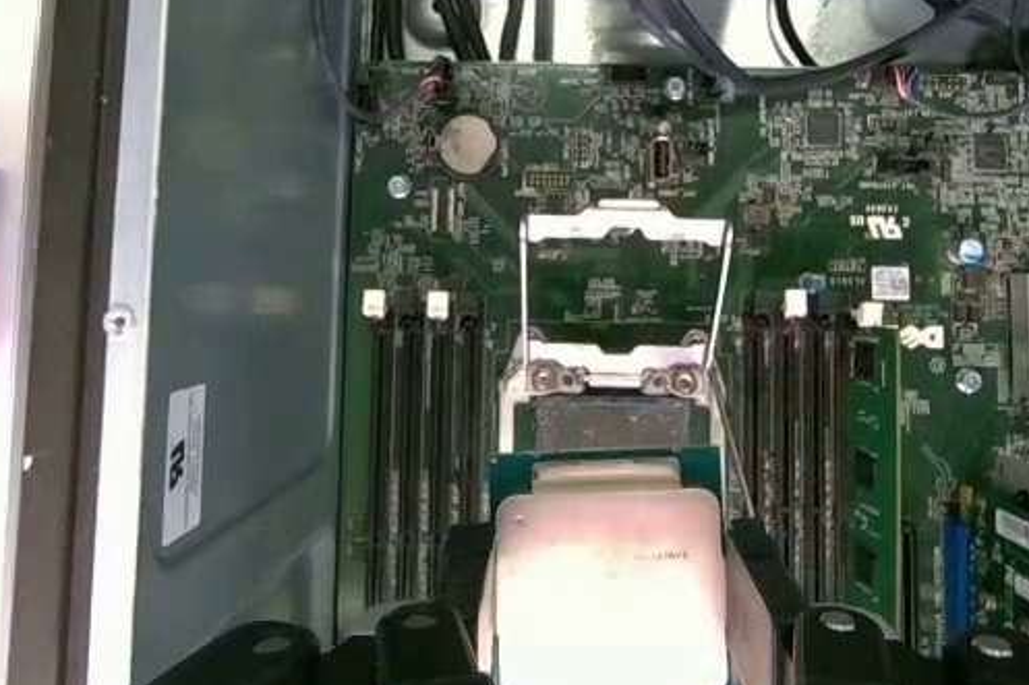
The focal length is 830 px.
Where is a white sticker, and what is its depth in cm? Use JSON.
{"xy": [183, 468], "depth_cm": 16.7}
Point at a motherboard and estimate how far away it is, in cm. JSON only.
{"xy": [965, 317], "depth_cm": 27.7}
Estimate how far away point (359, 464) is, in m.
0.274
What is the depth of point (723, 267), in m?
0.277
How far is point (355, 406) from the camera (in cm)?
27.5
